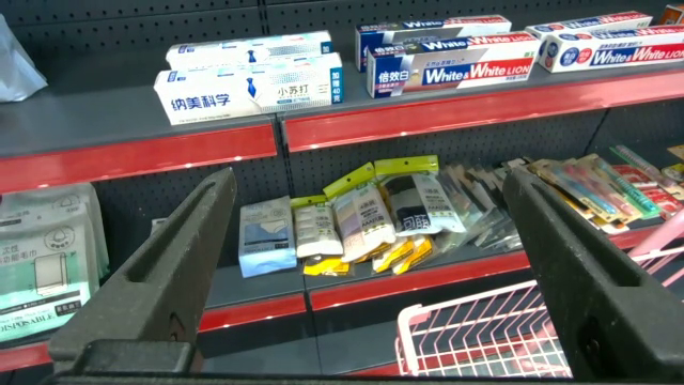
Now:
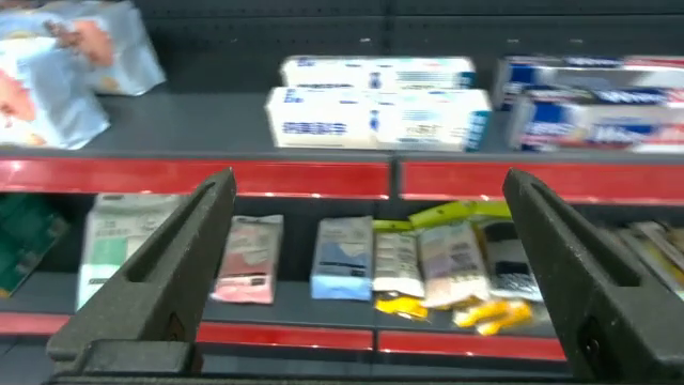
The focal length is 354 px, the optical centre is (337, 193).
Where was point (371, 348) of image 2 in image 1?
[305, 309]
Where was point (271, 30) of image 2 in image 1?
[154, 29]
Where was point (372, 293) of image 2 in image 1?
[298, 260]
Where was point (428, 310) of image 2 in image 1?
[349, 264]
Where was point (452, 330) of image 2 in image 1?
[373, 277]
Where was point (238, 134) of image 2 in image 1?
[132, 120]
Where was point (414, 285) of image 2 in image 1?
[333, 245]
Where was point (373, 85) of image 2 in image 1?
[249, 61]
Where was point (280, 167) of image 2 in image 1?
[176, 141]
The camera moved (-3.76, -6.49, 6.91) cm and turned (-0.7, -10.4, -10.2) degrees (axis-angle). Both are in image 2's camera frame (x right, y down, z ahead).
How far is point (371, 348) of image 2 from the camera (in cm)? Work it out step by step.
In image 1: (305, 309)
Lens distortion: small
With the camera's turn undone = (305, 309) rotated by (0.7, 10.4, 10.2) degrees = (350, 302)
Shift in y = 302 − 348 = -46 px
Pixels from centre = 302 − 193 = 109 px
Depth = (focal length × move down − pixels from centre × move ahead) ÷ shift = (354 × (-6.49) − 109 × 6.91) ÷ (-46) = (-2297.46 − 753.19) ÷ (-46) = -3050.65 ÷ (-46) = 66.3 cm
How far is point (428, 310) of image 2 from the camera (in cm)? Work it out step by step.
In image 1: (349, 264)
Lens distortion: small
With the camera's turn undone = (349, 264) rotated by (0.7, 10.4, 10.2) degrees = (401, 268)
Shift in y = 268 − 310 = -42 px
Pixels from centre = 268 − 193 = 75 px
Depth = (focal length × move down − pixels from centre × move ahead) ÷ shift = (354 × (-6.49) − 75 × 6.91) ÷ (-42) = (-2297.46 − 518.25) ÷ (-42) = -2815.71 ÷ (-42) = 67.0 cm
